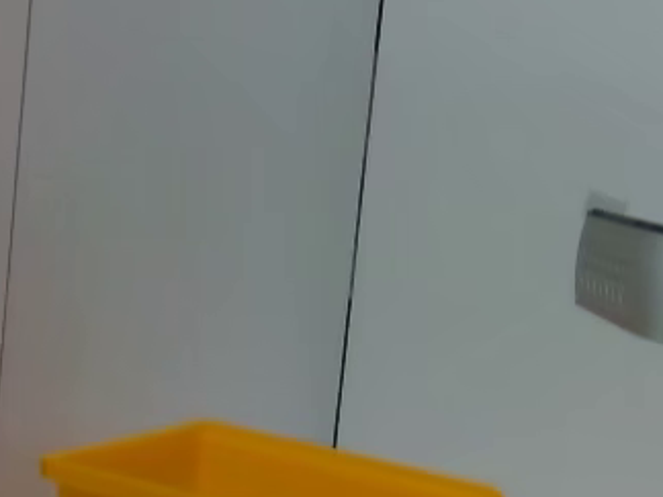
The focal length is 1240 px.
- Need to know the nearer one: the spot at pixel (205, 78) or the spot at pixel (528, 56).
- the spot at pixel (205, 78)
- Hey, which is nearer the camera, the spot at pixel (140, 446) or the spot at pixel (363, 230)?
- the spot at pixel (140, 446)
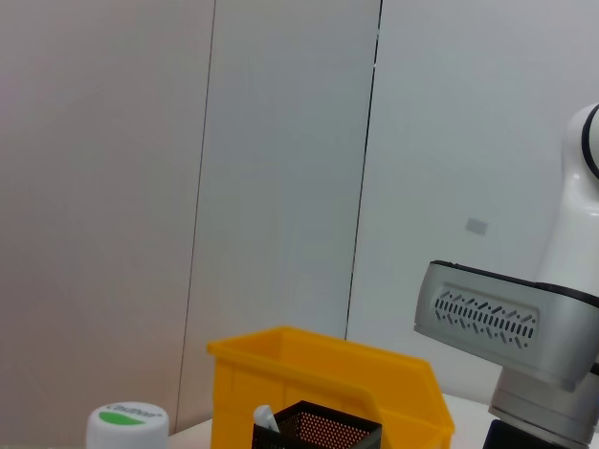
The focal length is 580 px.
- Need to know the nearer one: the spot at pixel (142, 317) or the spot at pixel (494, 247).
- the spot at pixel (142, 317)
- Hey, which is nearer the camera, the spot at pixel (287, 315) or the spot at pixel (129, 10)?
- the spot at pixel (129, 10)
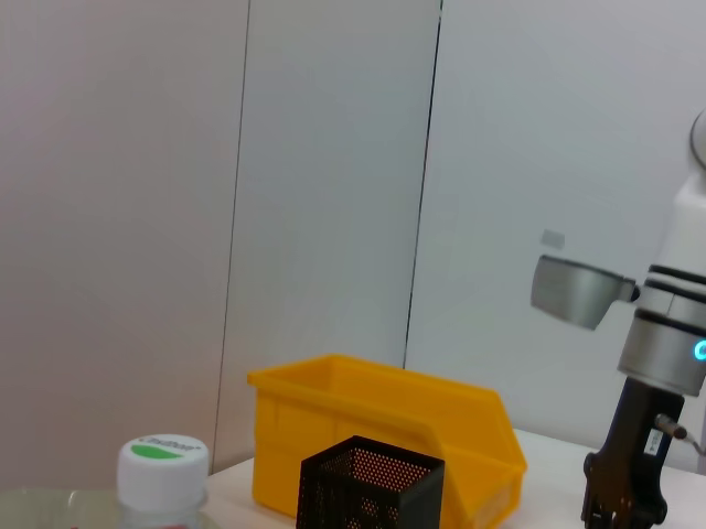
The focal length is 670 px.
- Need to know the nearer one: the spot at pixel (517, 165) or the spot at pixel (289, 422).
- the spot at pixel (289, 422)
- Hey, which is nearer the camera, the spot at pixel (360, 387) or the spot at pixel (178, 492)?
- the spot at pixel (178, 492)
